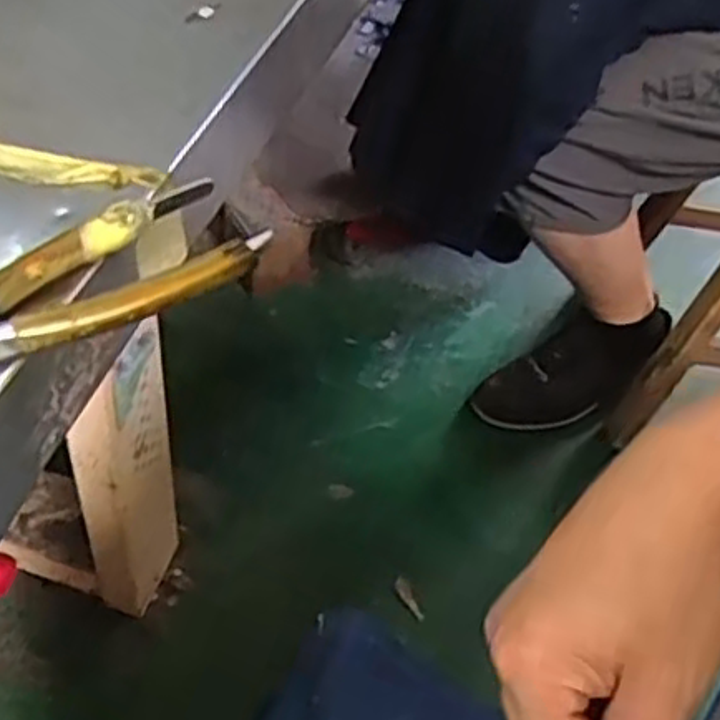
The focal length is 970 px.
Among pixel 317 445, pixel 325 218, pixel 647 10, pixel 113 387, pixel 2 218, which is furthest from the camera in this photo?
pixel 325 218

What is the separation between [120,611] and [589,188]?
2.128 feet

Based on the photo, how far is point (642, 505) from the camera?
0.325 meters

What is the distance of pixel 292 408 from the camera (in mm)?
1251

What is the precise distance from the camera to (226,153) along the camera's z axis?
137.2 cm

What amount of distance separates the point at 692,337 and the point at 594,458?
8.08 inches

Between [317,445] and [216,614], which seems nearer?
[216,614]

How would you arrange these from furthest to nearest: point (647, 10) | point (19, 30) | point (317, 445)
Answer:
point (317, 445) → point (647, 10) → point (19, 30)

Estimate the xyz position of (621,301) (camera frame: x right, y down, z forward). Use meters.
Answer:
(0.309, -0.069, 1.177)

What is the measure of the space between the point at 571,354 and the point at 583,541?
0.965 meters

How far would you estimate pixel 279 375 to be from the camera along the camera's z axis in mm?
1277

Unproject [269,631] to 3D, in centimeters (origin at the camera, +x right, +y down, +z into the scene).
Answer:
(-9.8, 29.4, 104.3)

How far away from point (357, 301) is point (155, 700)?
25.16 inches

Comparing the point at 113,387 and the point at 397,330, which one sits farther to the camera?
the point at 397,330

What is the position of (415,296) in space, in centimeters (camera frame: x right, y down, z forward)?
(7.8, -9.1, 140.6)

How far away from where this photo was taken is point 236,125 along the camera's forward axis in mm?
1345

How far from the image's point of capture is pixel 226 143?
4.458 ft

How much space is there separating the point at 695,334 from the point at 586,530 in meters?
0.850

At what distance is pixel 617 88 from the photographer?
0.895 m

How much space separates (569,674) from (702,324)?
856 mm

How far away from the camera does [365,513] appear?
1146 mm

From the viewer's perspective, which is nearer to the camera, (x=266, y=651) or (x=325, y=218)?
(x=266, y=651)

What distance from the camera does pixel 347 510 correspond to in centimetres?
115.1
